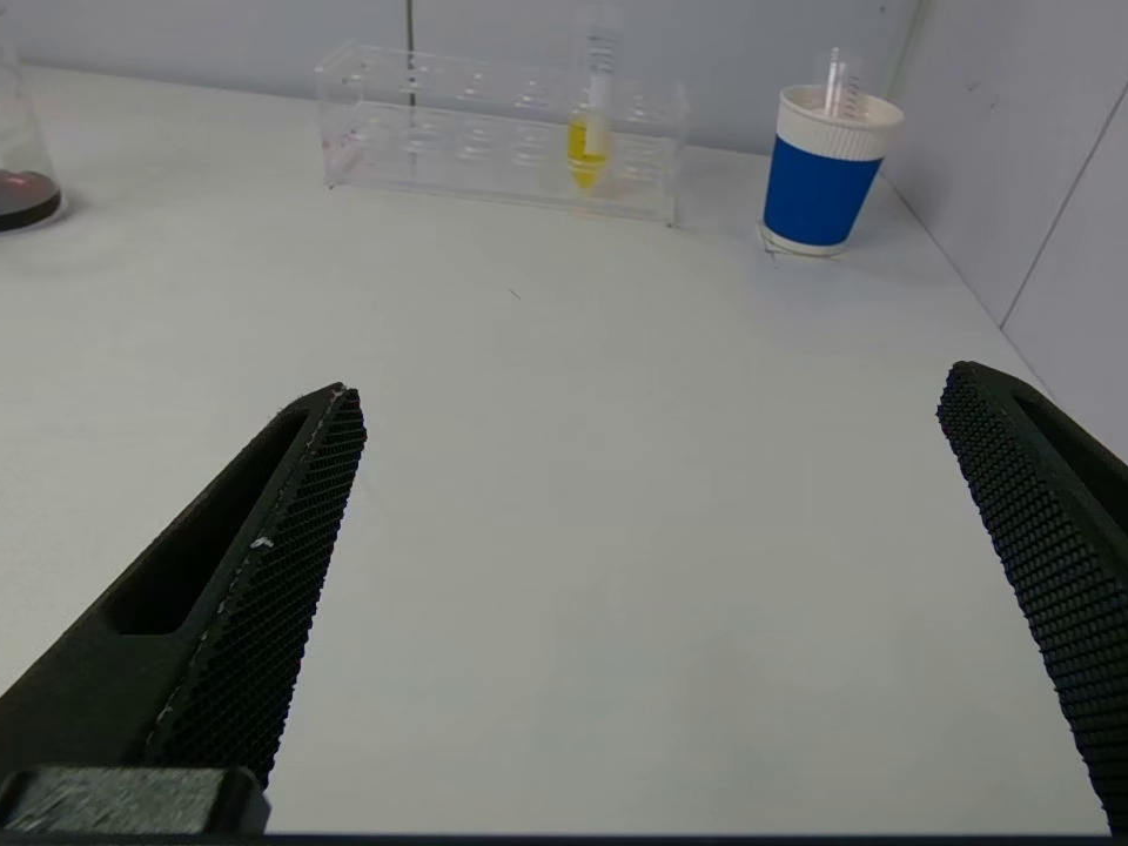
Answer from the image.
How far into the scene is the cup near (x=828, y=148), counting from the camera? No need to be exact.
Looks like 0.46m.

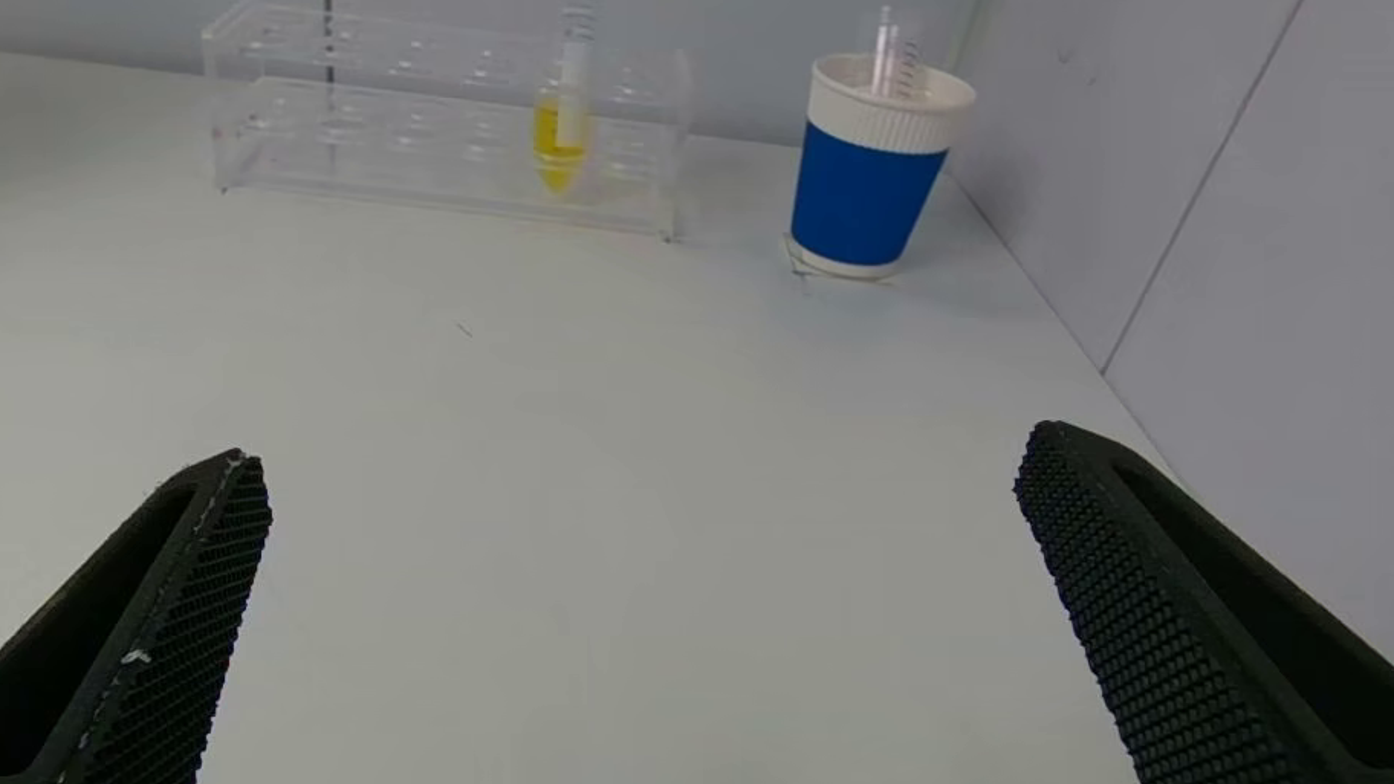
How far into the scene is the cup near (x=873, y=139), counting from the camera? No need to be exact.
Looks like 0.46m.

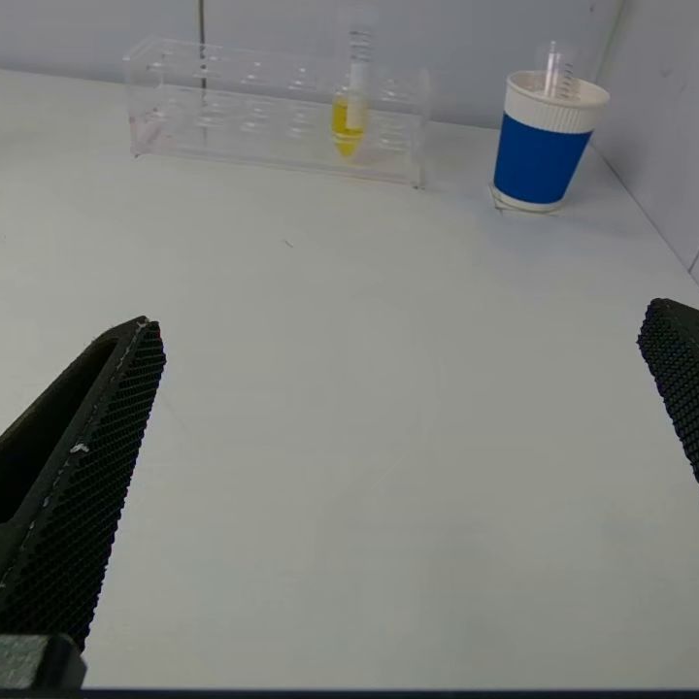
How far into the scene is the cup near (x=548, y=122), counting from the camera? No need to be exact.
Looks like 0.46m.

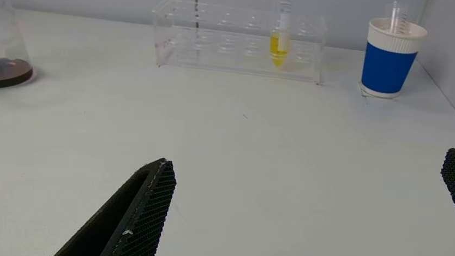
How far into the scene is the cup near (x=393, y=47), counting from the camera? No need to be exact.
Looks like 0.46m.

